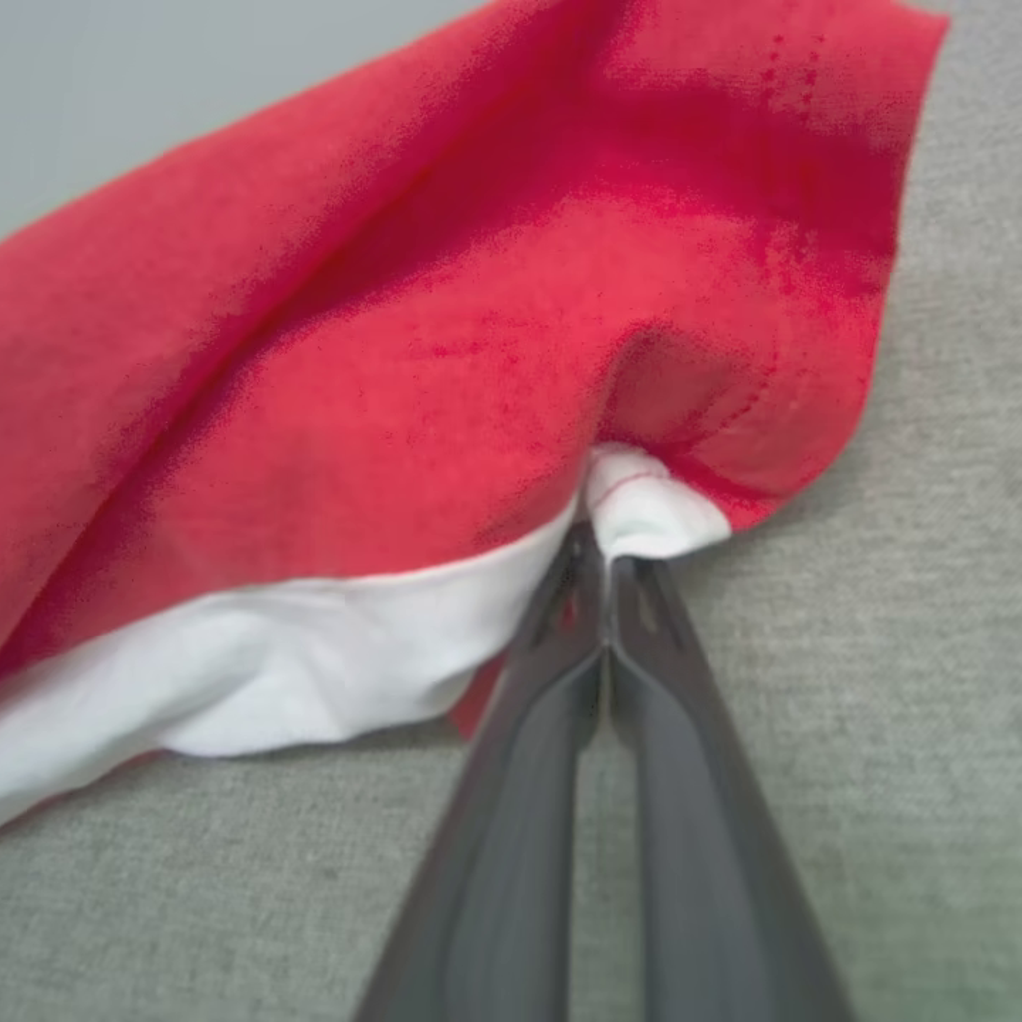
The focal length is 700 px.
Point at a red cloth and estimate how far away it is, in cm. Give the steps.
Pixel: (525, 250)
Endpoints: (203, 138), (366, 573)
Apparent span = √((366 − 203)² + (573 − 138)²) = 465 px
Actual span ≈ 6.3 cm
Depth = focal length × actual span / apparent span = 700 × 6.3 / 465 = 9.5 cm
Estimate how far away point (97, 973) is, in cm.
10.5
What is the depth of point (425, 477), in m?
0.09
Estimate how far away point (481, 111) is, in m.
0.10
